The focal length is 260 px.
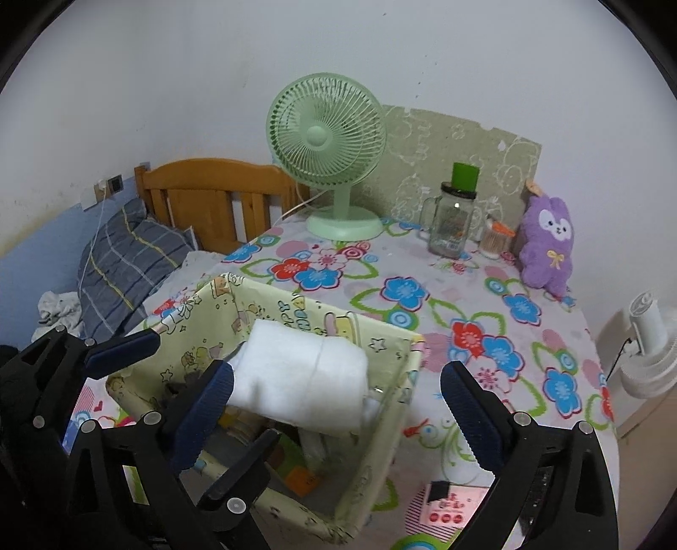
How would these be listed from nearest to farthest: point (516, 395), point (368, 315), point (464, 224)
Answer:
1. point (516, 395)
2. point (368, 315)
3. point (464, 224)

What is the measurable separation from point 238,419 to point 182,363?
0.079 meters

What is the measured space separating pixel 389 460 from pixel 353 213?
21.59 inches

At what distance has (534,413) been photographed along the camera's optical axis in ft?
0.703

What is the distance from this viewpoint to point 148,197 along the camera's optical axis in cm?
96.1

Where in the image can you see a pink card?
(453, 508)

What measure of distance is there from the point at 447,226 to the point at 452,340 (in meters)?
0.238

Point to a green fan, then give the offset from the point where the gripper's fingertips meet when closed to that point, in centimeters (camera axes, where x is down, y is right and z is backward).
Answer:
[326,140], offset (-27.7, -1.7, -24.1)

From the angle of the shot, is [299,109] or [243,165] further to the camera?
[243,165]

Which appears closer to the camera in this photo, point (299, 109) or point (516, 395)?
point (516, 395)

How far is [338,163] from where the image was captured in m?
0.399

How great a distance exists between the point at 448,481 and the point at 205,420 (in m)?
0.214

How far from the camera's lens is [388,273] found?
1.416 ft

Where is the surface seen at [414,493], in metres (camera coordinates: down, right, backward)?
(0.174, 0.067, -0.166)

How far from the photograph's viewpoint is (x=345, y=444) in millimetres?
162

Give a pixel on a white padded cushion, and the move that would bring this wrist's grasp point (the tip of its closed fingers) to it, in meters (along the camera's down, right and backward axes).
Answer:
[305,381], offset (0.022, -0.021, -0.029)

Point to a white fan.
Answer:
(648, 351)

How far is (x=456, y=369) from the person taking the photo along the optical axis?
100 millimetres

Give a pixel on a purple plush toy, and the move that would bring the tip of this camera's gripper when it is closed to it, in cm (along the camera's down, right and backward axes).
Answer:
(548, 250), offset (-11.6, 42.1, -25.8)

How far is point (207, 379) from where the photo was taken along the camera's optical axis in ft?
0.295

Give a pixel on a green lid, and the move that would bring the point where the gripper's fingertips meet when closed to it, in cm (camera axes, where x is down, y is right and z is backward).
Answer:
[465,177], offset (-23.9, 23.2, -26.8)

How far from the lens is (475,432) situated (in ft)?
0.237

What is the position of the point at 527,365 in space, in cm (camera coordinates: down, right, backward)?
(10.2, 25.8, -27.2)
